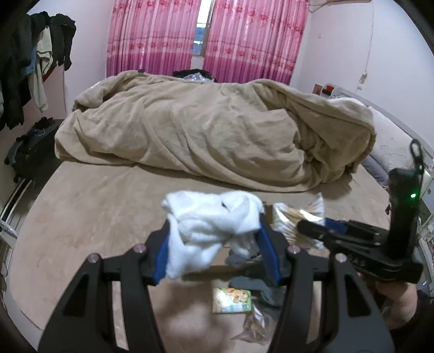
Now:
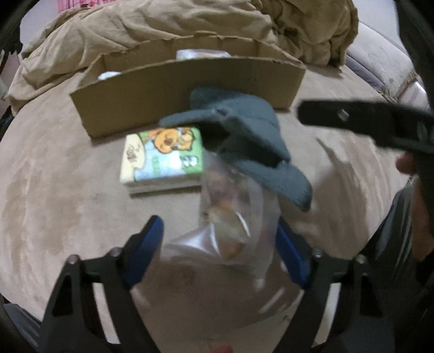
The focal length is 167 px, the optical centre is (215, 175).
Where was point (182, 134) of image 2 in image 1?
[243, 293]
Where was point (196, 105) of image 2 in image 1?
[249, 274]
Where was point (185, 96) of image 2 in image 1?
[244, 268]
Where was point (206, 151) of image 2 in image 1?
[253, 302]
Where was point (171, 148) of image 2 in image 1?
[238, 300]
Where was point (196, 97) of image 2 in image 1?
[250, 271]
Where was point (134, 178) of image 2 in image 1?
[221, 311]
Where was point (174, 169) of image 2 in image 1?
[239, 309]
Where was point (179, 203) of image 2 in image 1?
[235, 317]
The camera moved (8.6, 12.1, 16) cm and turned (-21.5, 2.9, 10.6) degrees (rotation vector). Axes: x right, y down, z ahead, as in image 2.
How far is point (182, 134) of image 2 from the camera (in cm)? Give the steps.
Match in image 1: (243, 293)
Lens distortion: too large to triangulate
Depth ≈ 12.2 cm
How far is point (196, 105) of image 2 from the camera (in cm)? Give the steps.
Match in image 1: (249, 274)
Lens distortion: too large to triangulate
Depth ≈ 14.3 cm
